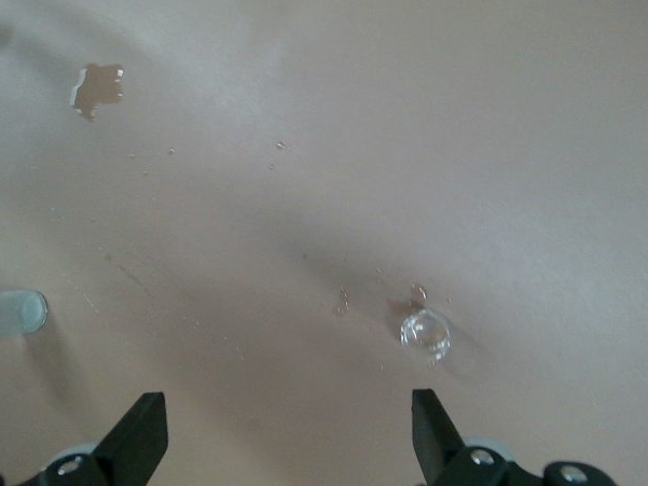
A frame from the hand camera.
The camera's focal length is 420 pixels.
Between the spot at (540, 148) and the spot at (217, 402), the nearer to the camera turns out to be the spot at (540, 148).
From where the picture was taken, the spot at (426, 248) is about 49.5 cm away.
Looking through the camera, the spot at (378, 276) is about 51.2 cm away.
In this image, the depth of the spot at (616, 345) is roughly 42.6 cm.
The direct distance between the spot at (217, 402) and the spot at (616, 345) works out to 48.7 cm.
